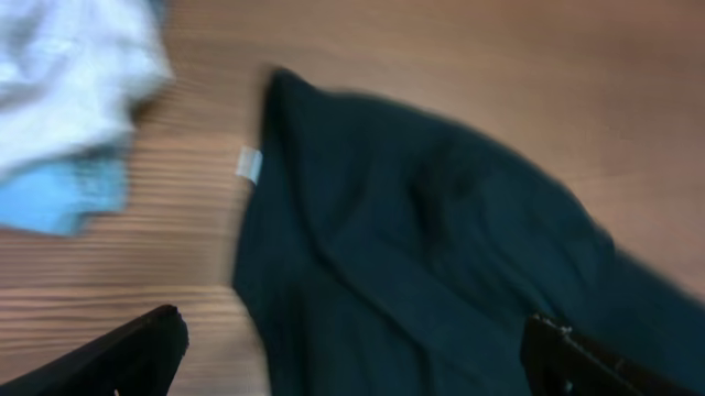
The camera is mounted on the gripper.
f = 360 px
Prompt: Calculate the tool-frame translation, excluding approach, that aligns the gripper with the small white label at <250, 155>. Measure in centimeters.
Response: Go 8.5 cm to the left and 2.6 cm down.

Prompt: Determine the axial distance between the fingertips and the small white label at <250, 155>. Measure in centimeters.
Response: About 21.0 cm.

